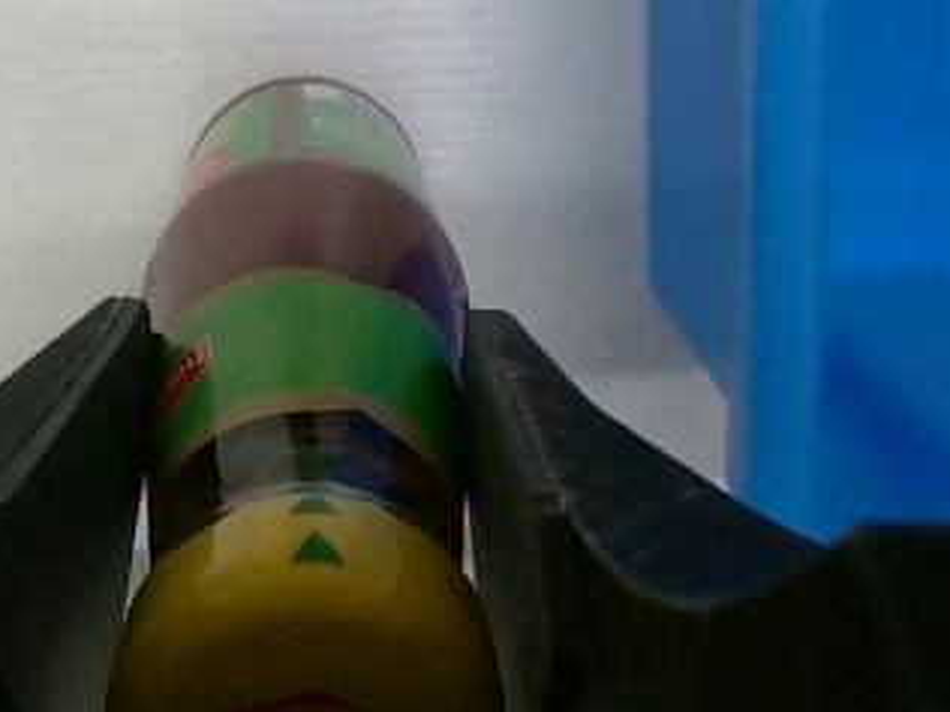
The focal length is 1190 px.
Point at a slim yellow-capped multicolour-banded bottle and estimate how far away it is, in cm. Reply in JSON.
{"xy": [302, 677], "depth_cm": 9.9}
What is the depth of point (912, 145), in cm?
29.1
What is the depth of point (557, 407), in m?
0.106
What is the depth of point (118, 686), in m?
0.102
